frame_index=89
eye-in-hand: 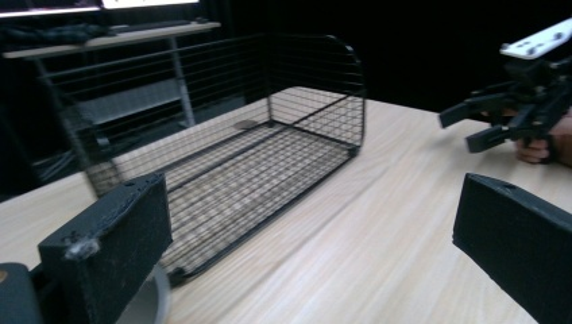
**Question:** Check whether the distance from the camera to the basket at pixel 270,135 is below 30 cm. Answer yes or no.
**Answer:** No

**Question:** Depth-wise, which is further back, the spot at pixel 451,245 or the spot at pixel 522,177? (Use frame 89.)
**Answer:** That's the spot at pixel 522,177.

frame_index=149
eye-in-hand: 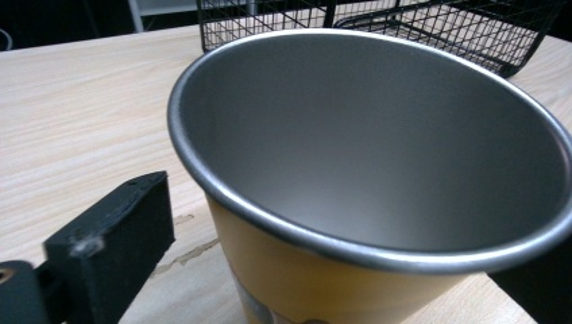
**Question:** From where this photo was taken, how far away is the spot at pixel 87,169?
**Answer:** Estimated at 19.8 cm.

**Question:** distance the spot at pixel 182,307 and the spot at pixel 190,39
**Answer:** About 33.4 cm.

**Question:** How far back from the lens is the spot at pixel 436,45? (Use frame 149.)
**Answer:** 41.1 cm, roughly.

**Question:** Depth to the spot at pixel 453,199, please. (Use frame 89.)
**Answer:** Depth: 34.4 cm.

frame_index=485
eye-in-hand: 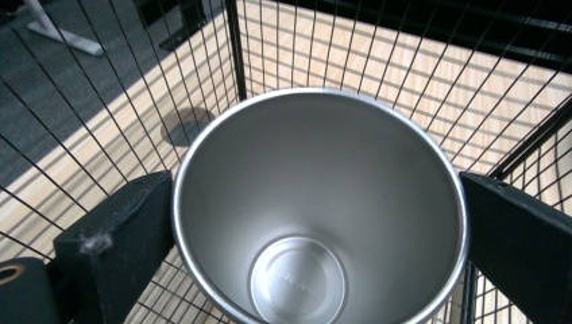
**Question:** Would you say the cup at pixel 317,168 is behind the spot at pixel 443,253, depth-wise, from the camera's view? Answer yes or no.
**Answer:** Yes

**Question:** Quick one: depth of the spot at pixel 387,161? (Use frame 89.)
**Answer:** I'd say 42.8 cm.

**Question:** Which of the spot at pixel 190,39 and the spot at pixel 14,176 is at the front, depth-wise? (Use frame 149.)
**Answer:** That would be the spot at pixel 14,176.

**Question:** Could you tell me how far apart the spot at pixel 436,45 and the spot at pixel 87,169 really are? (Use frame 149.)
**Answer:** About 44.2 cm apart.

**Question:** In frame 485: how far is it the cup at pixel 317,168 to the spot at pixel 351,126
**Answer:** Just about 2.9 cm.

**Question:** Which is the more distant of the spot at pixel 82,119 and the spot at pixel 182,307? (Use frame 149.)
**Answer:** The spot at pixel 82,119 is farther.

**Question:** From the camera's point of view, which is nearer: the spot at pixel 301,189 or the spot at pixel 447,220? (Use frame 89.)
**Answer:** The spot at pixel 447,220, I think.

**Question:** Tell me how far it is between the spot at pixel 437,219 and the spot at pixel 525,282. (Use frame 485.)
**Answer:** It comes to 2.9 cm.

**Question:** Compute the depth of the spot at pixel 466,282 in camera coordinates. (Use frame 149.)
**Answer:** Somewhere near 15.6 cm.

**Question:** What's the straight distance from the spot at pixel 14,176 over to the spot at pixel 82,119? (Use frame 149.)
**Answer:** About 6.6 cm apart.

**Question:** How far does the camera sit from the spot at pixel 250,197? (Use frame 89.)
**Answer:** 37.6 cm.

